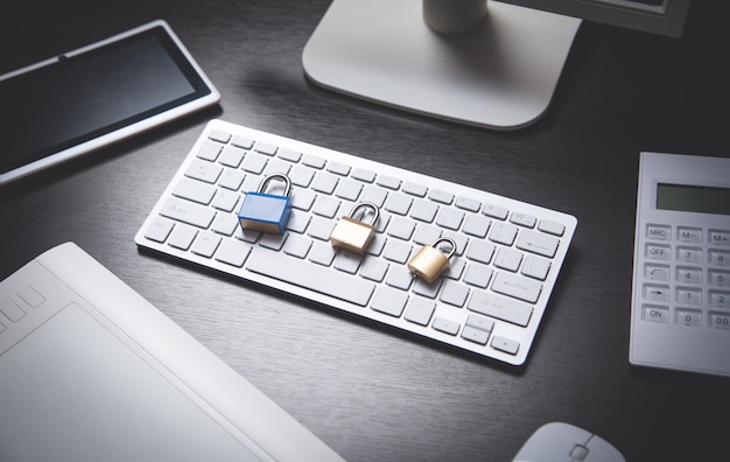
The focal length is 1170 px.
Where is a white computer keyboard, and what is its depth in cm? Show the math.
Position in the image: (380, 278)
Edges: (170, 187), (552, 288)
Size in the image = √((552 - 170)² + (288 - 187)²) = 395 px
True size ≈ 27.7 cm
Depth = focal length × true size / size in the image = 1170 × 27.7 / 395 = 82.0 cm
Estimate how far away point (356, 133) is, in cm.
89.1
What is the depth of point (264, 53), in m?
0.95
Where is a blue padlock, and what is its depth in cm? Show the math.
Position in the image: (266, 208)
Edges: (248, 229), (290, 180)
Size in the image = √((290 - 248)² + (229 - 180)²) = 65 px
True size ≈ 4.6 cm
Depth = focal length × true size / size in the image = 1170 × 4.6 / 65 = 82.8 cm
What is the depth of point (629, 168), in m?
0.86
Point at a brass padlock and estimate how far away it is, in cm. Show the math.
Position in the image: (355, 230)
Edges: (341, 247), (374, 204)
Size in the image = √((374 - 341)² + (247 - 204)²) = 54 px
True size ≈ 3.8 cm
Depth = focal length × true size / size in the image = 1170 × 3.8 / 54 = 82.3 cm
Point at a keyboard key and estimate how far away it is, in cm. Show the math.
Position in the image: (310, 277)
Edges: (248, 258), (371, 294)
Size in the image = √((371 - 248)² + (294 - 258)²) = 128 px
True size ≈ 8.9 cm
Depth = focal length × true size / size in the image = 1170 × 8.9 / 128 = 81.4 cm
